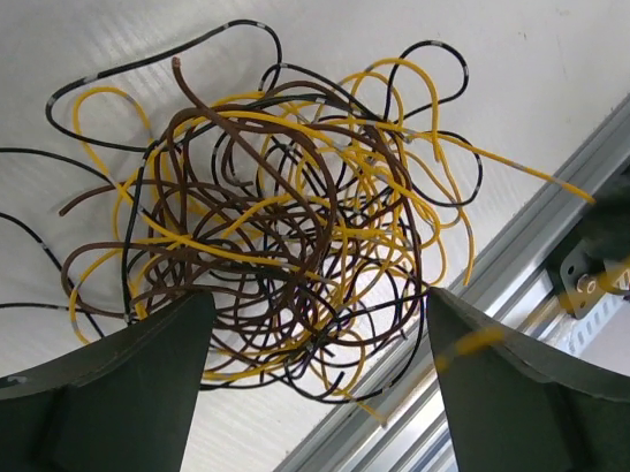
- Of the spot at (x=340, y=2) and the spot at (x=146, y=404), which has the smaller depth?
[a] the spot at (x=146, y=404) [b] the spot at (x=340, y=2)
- [a] the spot at (x=146, y=404)
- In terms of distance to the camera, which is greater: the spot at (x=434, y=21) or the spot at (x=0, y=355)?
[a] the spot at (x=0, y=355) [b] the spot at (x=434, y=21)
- [b] the spot at (x=434, y=21)
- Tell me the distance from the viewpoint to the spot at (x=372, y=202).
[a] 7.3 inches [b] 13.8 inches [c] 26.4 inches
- [a] 7.3 inches
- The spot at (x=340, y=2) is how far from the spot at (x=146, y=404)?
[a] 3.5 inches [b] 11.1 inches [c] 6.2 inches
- [c] 6.2 inches
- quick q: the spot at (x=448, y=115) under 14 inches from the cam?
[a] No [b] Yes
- [b] Yes
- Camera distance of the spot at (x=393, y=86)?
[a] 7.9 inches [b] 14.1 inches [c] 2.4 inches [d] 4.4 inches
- [a] 7.9 inches
